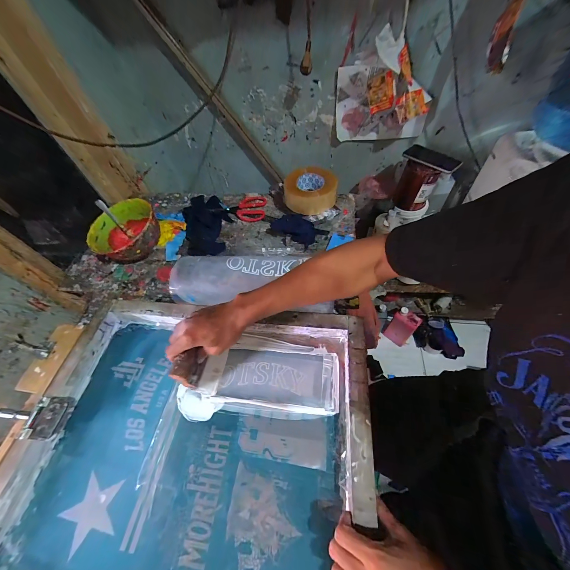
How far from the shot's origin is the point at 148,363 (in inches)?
18.92

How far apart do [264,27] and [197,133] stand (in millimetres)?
400

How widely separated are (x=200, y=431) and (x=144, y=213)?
0.573 meters

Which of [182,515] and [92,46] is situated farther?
[92,46]

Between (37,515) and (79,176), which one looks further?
(79,176)

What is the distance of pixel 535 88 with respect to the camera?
2.322 ft

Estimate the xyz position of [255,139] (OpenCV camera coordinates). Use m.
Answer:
(-0.111, -0.541, 0.900)

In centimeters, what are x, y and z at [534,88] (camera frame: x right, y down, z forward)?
(73.0, -57.7, 70.8)

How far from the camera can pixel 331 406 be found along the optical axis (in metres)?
0.407

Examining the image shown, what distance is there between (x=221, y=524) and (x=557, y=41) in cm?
128.3

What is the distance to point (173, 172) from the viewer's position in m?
1.028

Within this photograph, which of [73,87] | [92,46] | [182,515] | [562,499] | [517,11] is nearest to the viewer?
[562,499]

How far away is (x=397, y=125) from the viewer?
78.1 cm

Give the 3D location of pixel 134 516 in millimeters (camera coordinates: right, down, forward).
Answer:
(-220, 338, 352)

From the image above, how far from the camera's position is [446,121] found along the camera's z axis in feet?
2.555

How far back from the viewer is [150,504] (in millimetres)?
360

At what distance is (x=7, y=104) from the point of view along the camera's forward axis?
1.951 feet

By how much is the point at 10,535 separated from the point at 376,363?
1038mm

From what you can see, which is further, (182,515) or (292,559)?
(182,515)

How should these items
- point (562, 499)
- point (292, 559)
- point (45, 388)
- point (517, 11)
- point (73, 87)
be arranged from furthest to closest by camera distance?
point (73, 87), point (517, 11), point (45, 388), point (292, 559), point (562, 499)

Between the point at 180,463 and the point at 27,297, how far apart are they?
523mm

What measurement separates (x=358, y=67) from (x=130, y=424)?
1025mm

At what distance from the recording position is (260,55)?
0.709m
